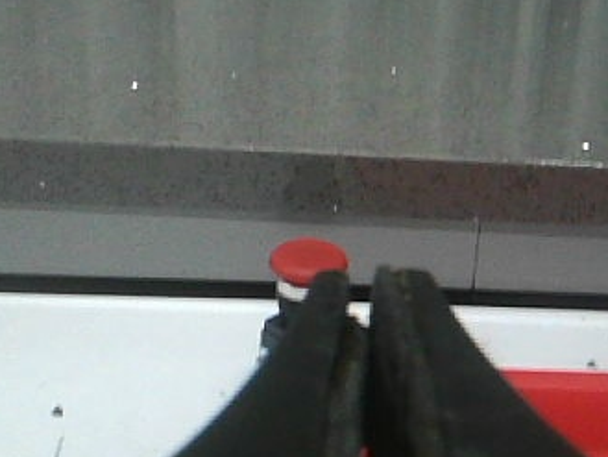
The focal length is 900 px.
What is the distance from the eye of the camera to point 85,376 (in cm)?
48.6

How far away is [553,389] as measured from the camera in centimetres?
43.2

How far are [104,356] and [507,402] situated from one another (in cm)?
43.9

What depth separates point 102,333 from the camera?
0.525m

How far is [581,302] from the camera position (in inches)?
22.55

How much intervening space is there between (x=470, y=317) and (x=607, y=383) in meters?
0.129

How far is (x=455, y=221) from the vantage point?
1.783ft

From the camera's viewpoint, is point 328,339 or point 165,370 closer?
point 328,339

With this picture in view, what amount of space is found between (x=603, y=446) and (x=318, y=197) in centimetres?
20.8

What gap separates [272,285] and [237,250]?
3.4 centimetres

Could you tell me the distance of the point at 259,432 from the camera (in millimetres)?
83

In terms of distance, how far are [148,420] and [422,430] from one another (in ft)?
1.267

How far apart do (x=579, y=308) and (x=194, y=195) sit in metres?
0.251

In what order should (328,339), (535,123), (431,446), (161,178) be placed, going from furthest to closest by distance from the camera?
(535,123) > (161,178) > (328,339) > (431,446)

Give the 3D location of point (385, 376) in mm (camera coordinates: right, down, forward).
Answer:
(9, 17, 106)

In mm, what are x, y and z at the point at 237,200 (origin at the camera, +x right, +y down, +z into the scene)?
(-39, -17, 542)

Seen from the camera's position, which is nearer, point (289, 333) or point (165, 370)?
point (289, 333)

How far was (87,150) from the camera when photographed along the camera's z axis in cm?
52.9

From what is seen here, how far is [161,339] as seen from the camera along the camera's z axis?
52.2cm

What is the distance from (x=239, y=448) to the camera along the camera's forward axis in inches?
3.13

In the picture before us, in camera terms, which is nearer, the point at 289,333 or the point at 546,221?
the point at 289,333

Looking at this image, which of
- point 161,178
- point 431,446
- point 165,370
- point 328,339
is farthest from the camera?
point 161,178

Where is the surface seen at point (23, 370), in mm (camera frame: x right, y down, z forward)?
(-142, 71, 490)
